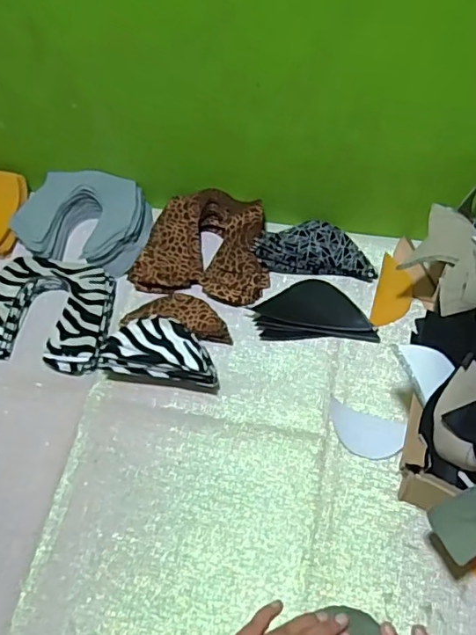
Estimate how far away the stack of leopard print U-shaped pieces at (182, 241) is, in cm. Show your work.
Opposite edges: (128, 276), (268, 275)
Real size ≈ 17.1 cm
Size in pixels = √((268 − 128)² + (276 − 275)²) = 140 px
Focal length ≈ 540 px
Distance from the camera = focal length × real size ÷ size in pixels = 540 × 17.1 ÷ 140 = 66.0 cm
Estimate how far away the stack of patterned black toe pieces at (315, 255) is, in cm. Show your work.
Opposite edges: (253, 252), (372, 264)
Real size ≈ 14.8 cm
Size in pixels = √((372 − 253)² + (264 − 252)²) = 120 px
Distance from the camera = focal length × real size ÷ size in pixels = 540 × 14.8 ÷ 120 = 66.6 cm
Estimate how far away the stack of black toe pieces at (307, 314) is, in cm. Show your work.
Opposite edges: (252, 318), (370, 321)
Real size ≈ 13.8 cm
Size in pixels = √((370 − 252)² + (321 − 318)²) = 118 px
Distance from the camera = focal length × real size ÷ size in pixels = 540 × 13.8 ÷ 118 = 63.2 cm
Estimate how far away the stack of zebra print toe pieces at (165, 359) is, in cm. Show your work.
Opposite edges: (98, 358), (218, 378)
Real size ≈ 13.1 cm
Size in pixels = √((218 − 98)² + (378 − 358)²) = 122 px
Distance from the camera = focal length × real size ÷ size in pixels = 540 × 13.1 ÷ 122 = 58.0 cm
